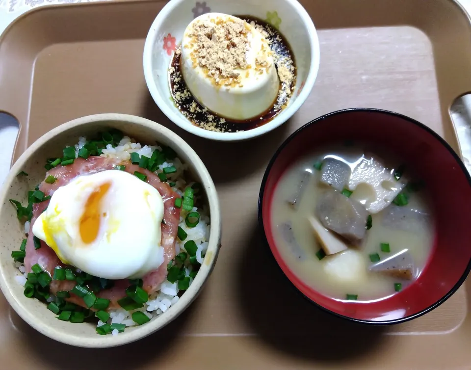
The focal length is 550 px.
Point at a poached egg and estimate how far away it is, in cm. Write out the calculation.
Position in the image: (105, 225)
Opposite edges: (41, 214), (161, 234)
Size in pixels = √((161 - 41)² + (234 - 214)²) = 122 px
True size ≈ 6.9 cm
Depth = focal length · true size / size in pixels = 550 · 6.9 / 122 = 31.1 cm
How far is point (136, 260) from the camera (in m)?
0.31
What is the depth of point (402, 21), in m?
0.40
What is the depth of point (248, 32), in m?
0.37
